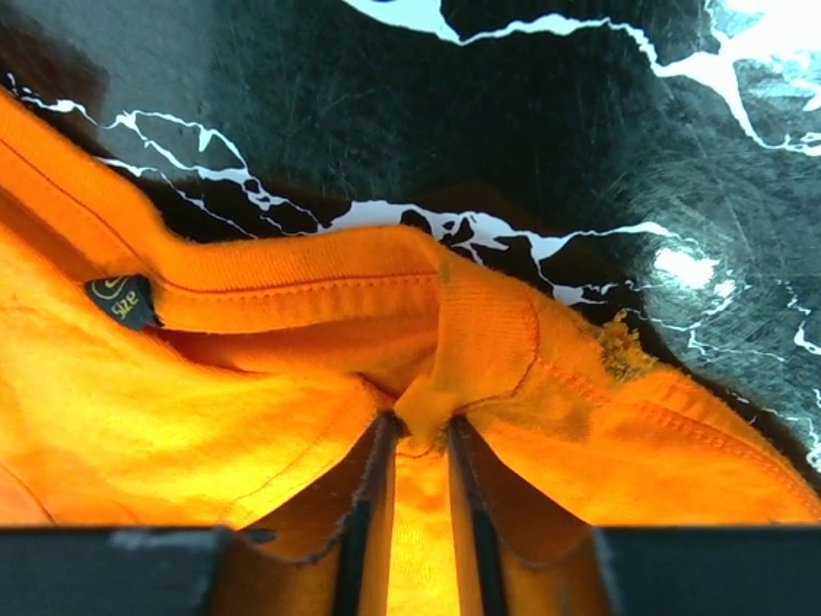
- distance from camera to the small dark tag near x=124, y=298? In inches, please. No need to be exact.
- 5 inches
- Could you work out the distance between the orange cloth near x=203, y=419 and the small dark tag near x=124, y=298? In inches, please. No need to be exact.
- 2 inches
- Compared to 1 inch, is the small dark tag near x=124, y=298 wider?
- no
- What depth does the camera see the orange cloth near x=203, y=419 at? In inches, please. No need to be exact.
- 6 inches
